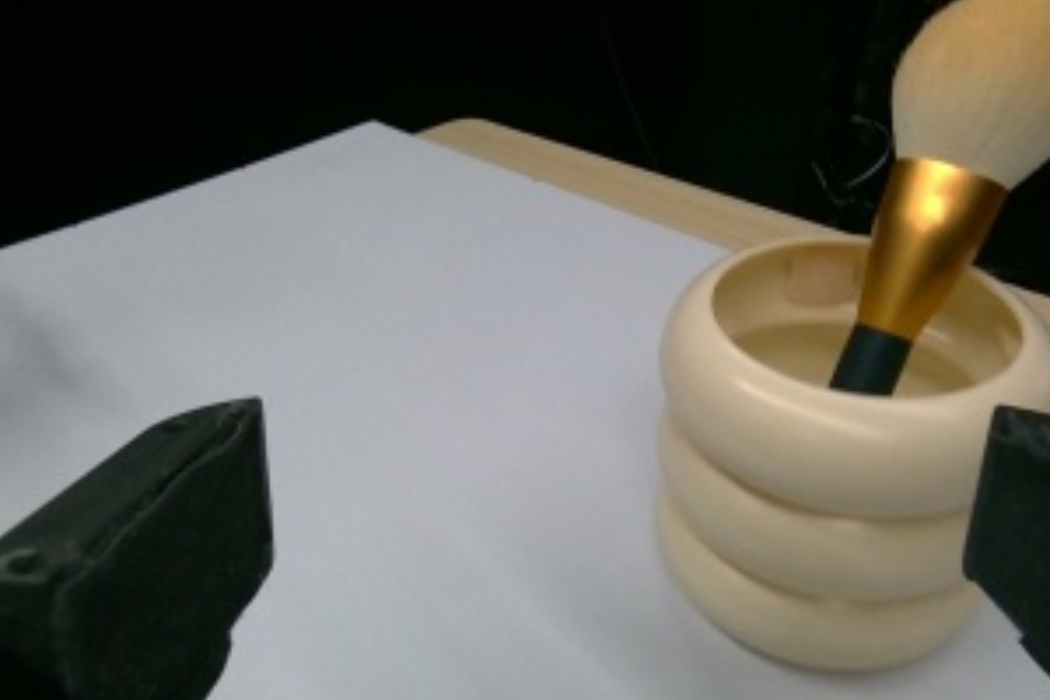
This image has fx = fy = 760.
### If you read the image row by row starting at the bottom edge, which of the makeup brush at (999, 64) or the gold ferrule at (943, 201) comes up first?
the gold ferrule

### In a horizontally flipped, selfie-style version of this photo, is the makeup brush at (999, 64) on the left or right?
left

